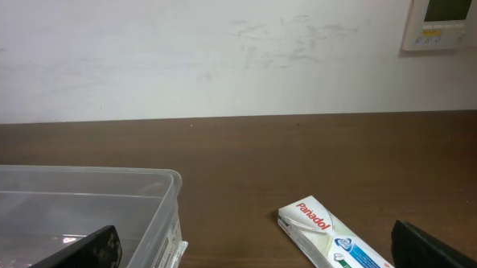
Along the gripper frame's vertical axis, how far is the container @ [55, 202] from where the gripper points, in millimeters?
Move 109 mm down.
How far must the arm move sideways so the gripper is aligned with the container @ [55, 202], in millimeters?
Best guess: 214 mm left.
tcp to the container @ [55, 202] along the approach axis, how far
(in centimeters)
16 cm or so.
